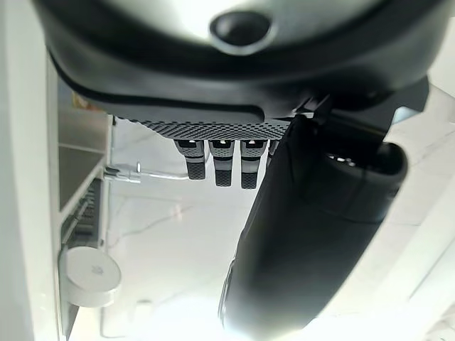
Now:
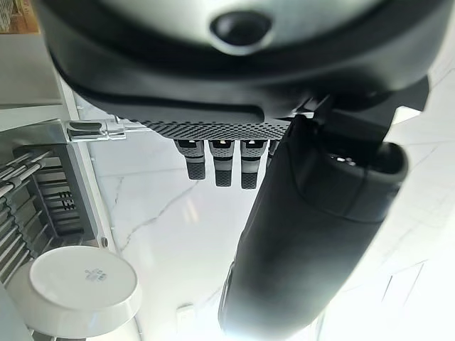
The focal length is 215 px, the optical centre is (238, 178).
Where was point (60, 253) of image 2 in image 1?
[78, 250]
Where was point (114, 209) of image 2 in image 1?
[113, 218]
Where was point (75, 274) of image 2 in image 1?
[86, 267]
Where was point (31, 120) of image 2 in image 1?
[91, 176]
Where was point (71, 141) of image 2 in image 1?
[103, 178]
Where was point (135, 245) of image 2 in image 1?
[120, 246]
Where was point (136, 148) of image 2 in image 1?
[143, 179]
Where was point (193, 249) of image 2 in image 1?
[163, 259]
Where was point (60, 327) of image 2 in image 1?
[74, 298]
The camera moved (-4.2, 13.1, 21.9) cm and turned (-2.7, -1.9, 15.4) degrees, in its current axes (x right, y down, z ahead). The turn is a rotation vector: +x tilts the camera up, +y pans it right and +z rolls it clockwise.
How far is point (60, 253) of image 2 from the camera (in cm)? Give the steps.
In image 1: (78, 250)
Lens distortion: small
Without the rotation = (78, 250) rotated by (2.7, 1.9, -15.4) degrees = (114, 275)
Shift in x = 114 − 60 = 54 px
Pixels from centre = 114 − 238 = -124 px
Depth = (focal length × move right − pixels from centre × move ahead) / shift = (215 × (-4.2) − (-124) × 21.9) / 54 = (-903 − (-2715.6)) / 54 = 1812.6 / 54 = 33.6 cm
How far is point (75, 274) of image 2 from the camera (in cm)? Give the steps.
In image 1: (86, 267)
Lens distortion: small
Without the rotation = (86, 267) rotated by (2.7, 1.9, -15.4) degrees = (126, 288)
Shift in x = 126 − 75 = 51 px
Pixels from centre = 126 − 238 = -112 px
Depth = (focal length × move right − pixels from centre × move ahead) / shift = (215 × (-4.2) − (-112) × 21.9) / 51 = (-903 − (-2452.8)) / 51 = 1549.8 / 51 = 30.4 cm
